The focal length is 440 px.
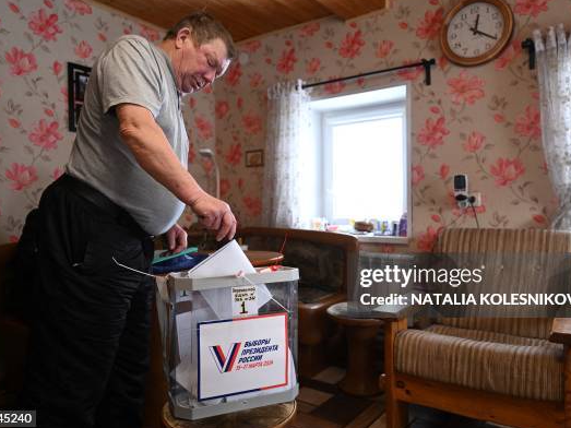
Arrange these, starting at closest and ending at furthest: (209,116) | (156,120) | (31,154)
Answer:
(156,120)
(31,154)
(209,116)

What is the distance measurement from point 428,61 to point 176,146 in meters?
2.13

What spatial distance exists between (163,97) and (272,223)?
90.2 inches

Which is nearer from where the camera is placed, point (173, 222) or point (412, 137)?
point (173, 222)

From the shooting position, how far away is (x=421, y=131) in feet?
9.28

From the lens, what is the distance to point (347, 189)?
355 centimetres

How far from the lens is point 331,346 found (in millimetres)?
2830

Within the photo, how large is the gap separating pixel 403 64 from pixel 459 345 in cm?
189

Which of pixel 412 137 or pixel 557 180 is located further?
pixel 412 137

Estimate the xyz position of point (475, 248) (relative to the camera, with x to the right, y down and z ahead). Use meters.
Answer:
(0.99, 0.18, 2.31)

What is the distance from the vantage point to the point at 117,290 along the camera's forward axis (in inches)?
44.5

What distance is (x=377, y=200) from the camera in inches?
133

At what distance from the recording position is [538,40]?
7.76 feet

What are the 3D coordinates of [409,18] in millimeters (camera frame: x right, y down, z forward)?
(807, -1271, 2857)

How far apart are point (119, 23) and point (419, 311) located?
9.31 ft

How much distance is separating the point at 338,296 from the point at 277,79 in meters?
1.81

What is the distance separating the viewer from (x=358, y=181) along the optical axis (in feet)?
11.4

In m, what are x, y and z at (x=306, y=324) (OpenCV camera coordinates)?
(0.11, 0.61, 2.45)

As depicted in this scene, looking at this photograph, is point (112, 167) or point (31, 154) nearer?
point (112, 167)

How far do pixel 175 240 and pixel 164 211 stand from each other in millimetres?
242

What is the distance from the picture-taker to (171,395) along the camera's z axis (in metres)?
0.98

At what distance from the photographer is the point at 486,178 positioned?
102 inches

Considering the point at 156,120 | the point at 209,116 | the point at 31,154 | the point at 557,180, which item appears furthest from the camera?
the point at 209,116
